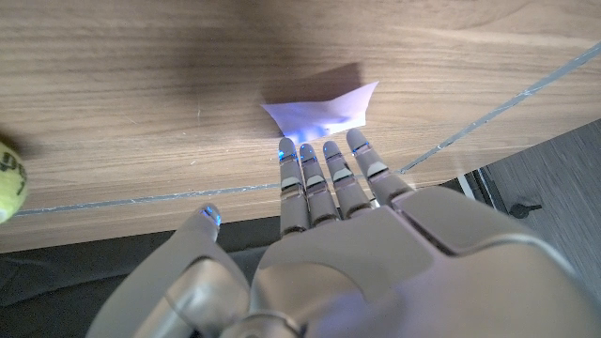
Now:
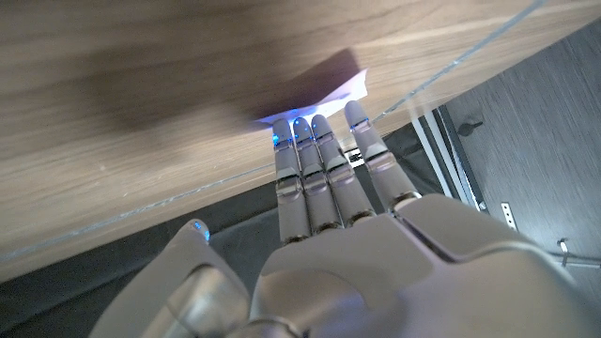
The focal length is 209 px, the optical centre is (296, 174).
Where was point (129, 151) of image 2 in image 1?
[221, 99]
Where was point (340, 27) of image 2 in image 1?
[432, 0]
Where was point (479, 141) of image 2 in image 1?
[537, 225]
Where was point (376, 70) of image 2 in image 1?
[446, 73]
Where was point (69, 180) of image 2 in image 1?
[166, 118]
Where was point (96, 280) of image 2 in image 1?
[122, 267]
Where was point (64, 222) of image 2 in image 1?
[133, 178]
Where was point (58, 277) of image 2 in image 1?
[93, 255]
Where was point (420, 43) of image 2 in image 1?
[496, 48]
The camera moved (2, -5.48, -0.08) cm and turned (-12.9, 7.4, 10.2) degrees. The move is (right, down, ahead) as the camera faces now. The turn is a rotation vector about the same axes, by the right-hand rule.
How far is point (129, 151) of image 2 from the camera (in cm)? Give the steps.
Same point in image 1: (221, 99)
Lens distortion: small, but non-square pixels can throw off triangulation
Estimated depth: about 12.6 cm
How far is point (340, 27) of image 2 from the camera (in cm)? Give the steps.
Same point in image 1: (432, 0)
Lens distortion: small, but non-square pixels can throw off triangulation
Estimated depth: about 9.3 cm
